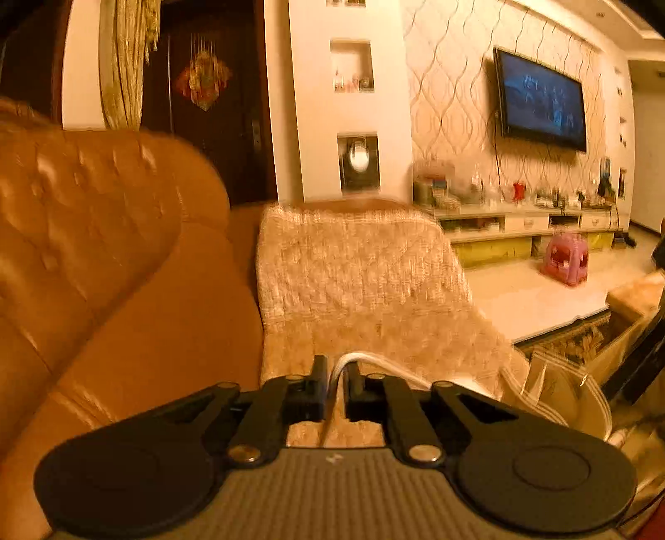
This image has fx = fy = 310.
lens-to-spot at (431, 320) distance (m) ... 0.6
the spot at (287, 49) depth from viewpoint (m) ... 1.4
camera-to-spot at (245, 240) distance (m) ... 0.7
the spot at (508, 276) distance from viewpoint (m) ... 1.7
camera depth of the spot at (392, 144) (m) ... 1.7
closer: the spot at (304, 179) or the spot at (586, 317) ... spot at (586, 317)
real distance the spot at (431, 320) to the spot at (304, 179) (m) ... 1.3
